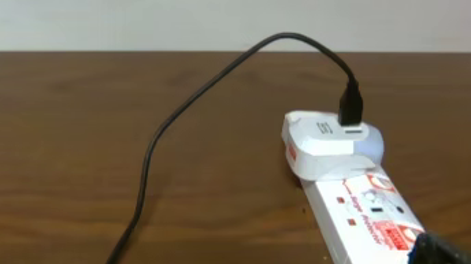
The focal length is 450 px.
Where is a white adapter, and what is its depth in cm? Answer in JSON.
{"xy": [368, 222], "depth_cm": 30.0}
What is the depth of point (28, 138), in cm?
43.5
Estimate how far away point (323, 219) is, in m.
0.320
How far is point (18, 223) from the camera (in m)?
0.338
